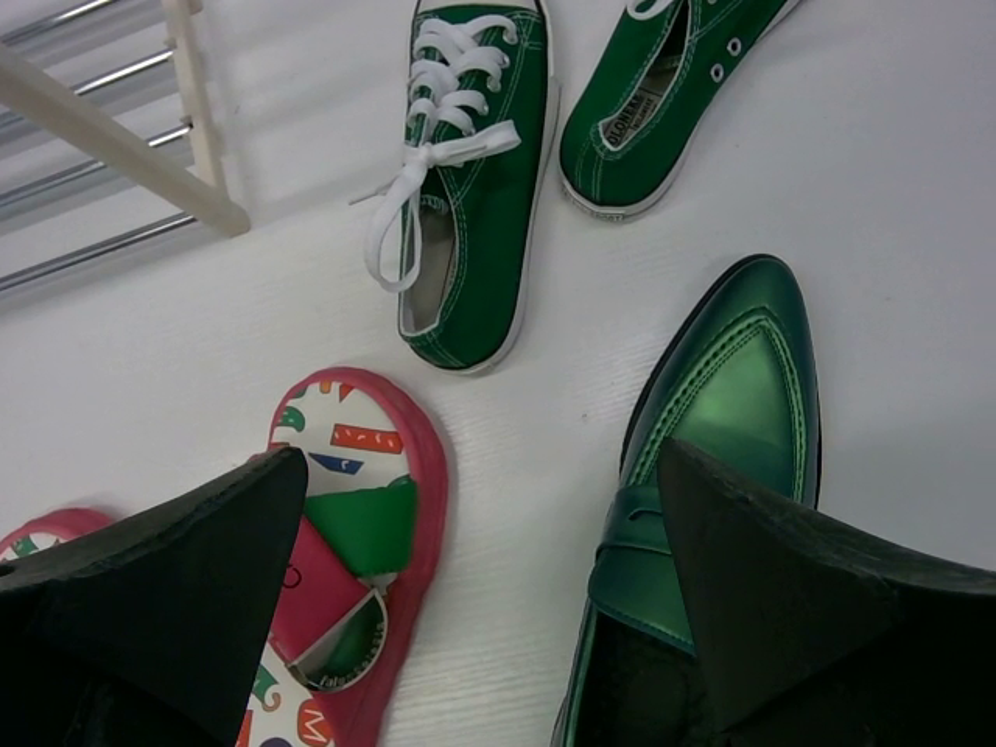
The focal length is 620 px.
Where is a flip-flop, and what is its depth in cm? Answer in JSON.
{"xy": [364, 559], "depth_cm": 29.9}
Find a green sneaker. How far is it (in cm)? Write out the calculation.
Position in the image: (673, 53)
Edge pixels: (607, 46), (702, 113)
Size in pixels = sqrt((702 - 607)^2 + (113 - 46)^2) = 116 px
True size ≈ 6.3 cm
Distance from the camera = focal length * true size / size in pixels = 620 * 6.3 / 116 = 33.7 cm
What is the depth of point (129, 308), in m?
0.407
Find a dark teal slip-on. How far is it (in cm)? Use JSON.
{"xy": [732, 389], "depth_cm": 28.7}
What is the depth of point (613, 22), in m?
0.374
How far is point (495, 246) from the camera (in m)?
0.326
